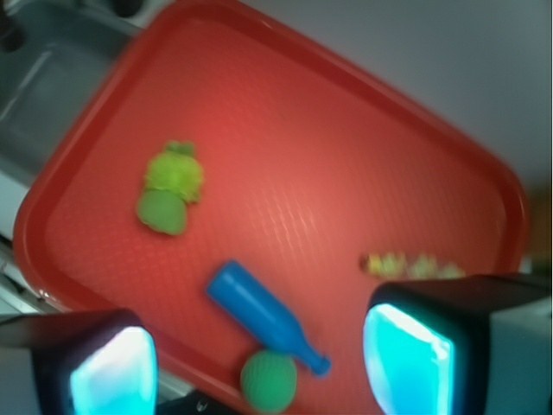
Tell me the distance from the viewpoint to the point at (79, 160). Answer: 22 centimetres
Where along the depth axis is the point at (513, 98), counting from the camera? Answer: 27 centimetres
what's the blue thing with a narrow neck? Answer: a blue bottle
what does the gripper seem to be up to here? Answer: picking small items off a tray
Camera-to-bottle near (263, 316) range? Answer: 20 centimetres
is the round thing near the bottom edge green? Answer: yes, the round thing near the bottom is green.
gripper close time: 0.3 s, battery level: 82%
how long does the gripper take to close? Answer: the gripper takes 0.3 s to close.
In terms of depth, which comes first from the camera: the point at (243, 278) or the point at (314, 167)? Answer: the point at (243, 278)
